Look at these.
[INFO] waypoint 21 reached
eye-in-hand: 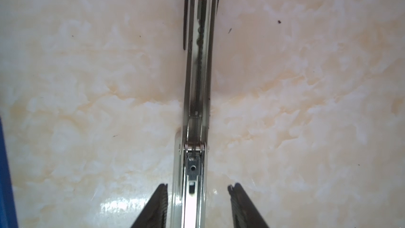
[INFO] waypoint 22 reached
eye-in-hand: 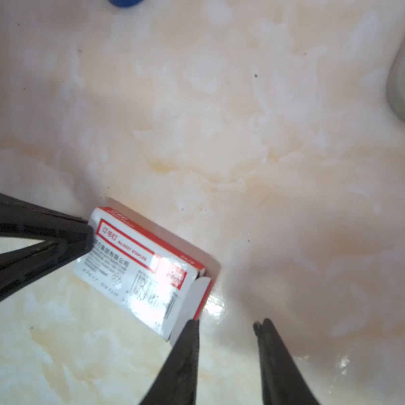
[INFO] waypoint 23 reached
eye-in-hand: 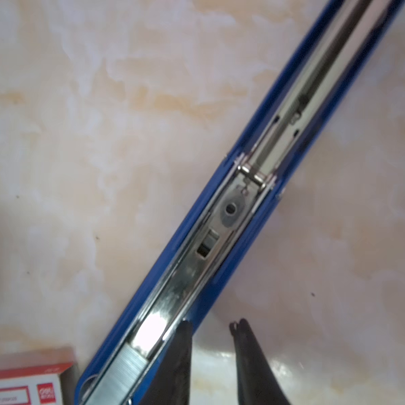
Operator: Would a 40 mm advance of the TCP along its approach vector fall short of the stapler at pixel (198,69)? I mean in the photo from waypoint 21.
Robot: yes
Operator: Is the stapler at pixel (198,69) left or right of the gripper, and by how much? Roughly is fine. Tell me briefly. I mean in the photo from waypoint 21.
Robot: 1 mm right, approximately.
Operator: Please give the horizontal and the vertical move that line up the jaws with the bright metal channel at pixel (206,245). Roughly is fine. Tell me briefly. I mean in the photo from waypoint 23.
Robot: 1 mm left and 28 mm up, roughly.
